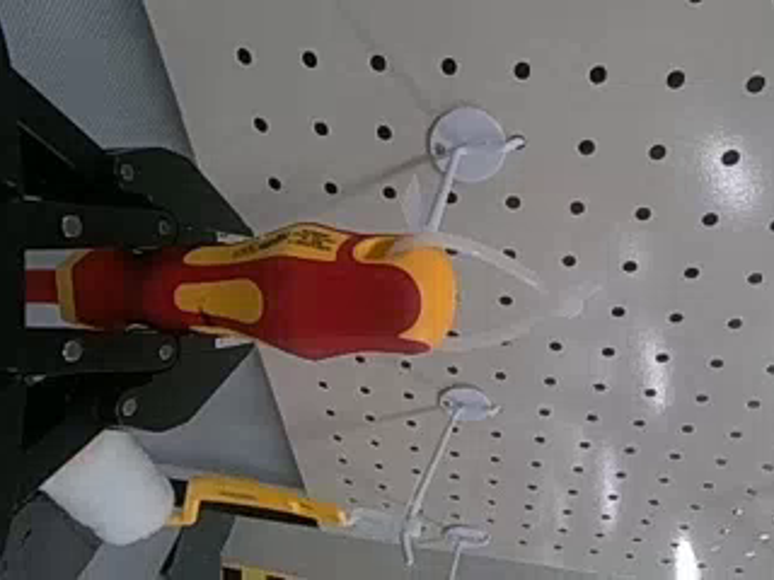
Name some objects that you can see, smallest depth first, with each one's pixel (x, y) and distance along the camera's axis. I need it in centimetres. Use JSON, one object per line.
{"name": "white pegboard hook", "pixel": [465, 143], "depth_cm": 22.3}
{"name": "yellow tool", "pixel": [238, 496], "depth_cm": 28.6}
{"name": "white pegboard hook", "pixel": [458, 402], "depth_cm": 33.1}
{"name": "white pegboard hook", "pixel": [463, 537], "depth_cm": 44.2}

